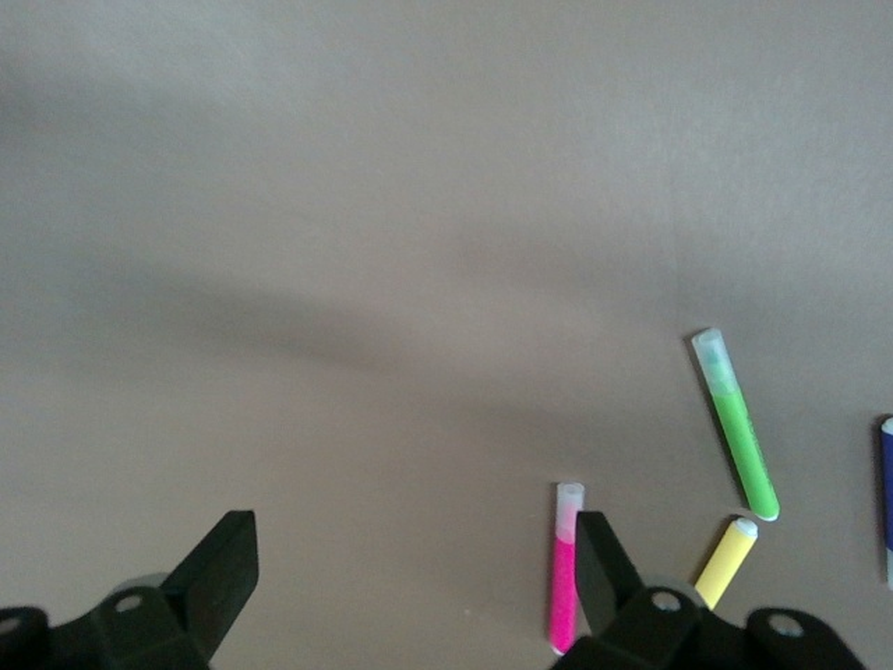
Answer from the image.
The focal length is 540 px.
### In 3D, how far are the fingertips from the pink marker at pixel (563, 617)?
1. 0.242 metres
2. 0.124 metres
1

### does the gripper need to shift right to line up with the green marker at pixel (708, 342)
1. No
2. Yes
2

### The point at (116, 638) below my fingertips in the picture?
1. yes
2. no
1

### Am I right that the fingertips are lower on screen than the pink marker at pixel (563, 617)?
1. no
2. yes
1

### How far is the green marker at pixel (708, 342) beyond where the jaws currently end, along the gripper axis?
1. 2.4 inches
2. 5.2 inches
2

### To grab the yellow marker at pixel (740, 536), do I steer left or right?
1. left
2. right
2

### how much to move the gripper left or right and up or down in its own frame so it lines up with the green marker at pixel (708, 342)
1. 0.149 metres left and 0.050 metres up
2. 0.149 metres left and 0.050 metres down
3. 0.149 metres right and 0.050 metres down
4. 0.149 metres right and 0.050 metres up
4

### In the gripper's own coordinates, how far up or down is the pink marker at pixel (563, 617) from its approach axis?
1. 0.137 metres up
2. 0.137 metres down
2

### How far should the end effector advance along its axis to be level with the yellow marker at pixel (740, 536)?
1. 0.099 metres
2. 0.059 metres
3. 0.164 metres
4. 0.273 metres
3

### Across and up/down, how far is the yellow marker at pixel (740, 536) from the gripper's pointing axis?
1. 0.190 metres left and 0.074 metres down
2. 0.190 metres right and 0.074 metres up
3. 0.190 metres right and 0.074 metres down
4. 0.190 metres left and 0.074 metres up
3

